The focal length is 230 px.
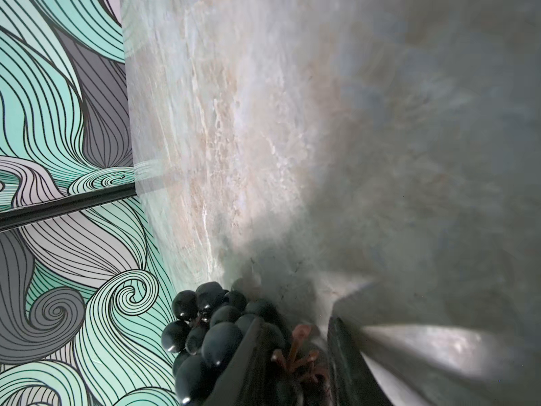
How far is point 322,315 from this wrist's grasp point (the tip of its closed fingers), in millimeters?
16

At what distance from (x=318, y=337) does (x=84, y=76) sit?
16.51 inches

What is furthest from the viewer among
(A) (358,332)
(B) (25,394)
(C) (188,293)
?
(B) (25,394)

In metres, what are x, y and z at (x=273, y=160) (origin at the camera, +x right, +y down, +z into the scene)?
(0.002, -0.018, 0.101)

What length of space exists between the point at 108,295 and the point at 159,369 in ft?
0.740

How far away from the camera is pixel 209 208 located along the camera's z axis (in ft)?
0.634

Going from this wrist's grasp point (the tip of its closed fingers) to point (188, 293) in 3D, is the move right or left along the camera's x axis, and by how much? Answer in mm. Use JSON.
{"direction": "left", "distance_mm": 64}

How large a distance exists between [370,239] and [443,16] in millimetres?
54

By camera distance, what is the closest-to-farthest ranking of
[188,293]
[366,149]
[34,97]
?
1. [366,149]
2. [188,293]
3. [34,97]

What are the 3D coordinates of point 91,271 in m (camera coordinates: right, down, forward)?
(-0.450, 0.162, 0.629)

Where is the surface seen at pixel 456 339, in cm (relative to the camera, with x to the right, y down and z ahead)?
(5.0, 3.4, 5.6)

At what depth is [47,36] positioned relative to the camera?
0.907ft

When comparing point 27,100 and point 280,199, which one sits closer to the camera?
point 280,199

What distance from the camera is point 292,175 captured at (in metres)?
0.093

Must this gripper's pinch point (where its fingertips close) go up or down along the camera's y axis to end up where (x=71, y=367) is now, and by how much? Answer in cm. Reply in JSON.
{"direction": "down", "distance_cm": 30.2}

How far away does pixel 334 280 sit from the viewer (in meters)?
0.090

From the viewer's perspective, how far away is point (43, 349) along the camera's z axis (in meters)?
0.561

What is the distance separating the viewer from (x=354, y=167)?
0.068 meters

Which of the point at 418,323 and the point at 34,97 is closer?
the point at 418,323

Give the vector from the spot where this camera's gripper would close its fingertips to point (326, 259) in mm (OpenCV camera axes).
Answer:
(13, -29, -5)

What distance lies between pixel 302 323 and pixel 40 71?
1.359 ft

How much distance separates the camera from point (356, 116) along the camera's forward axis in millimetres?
62

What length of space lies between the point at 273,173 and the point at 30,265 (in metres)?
0.746

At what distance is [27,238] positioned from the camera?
1.948 feet

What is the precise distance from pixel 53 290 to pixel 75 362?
0.164 m

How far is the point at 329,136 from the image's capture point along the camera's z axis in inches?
2.84

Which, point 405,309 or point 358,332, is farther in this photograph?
point 358,332
